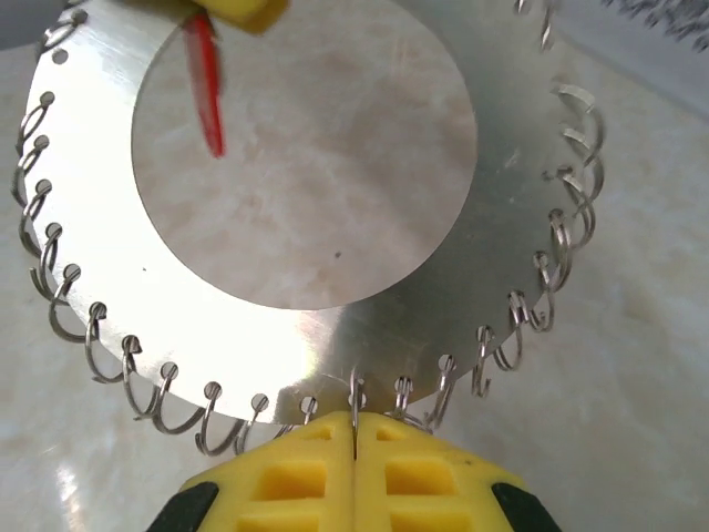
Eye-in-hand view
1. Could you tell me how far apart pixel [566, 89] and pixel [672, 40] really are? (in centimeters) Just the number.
51.1
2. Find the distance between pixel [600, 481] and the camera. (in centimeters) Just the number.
24.2
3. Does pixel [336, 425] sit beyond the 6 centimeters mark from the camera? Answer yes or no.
Yes.
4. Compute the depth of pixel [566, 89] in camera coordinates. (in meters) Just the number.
0.107
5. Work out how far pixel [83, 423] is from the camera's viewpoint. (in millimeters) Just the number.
253
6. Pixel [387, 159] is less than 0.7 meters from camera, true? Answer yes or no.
Yes.
